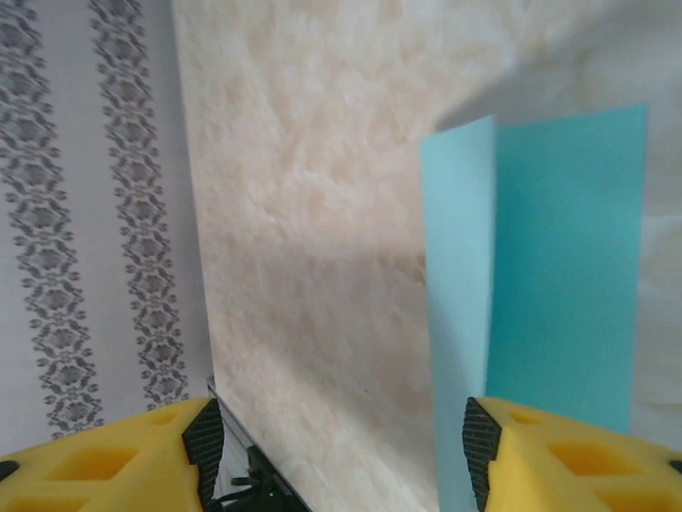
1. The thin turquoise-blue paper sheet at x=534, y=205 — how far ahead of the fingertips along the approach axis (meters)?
0.100 m
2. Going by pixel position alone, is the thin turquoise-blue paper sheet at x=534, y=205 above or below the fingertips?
above
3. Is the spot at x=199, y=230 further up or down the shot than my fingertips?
up
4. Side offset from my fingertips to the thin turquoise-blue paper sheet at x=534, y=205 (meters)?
right by 0.082 m
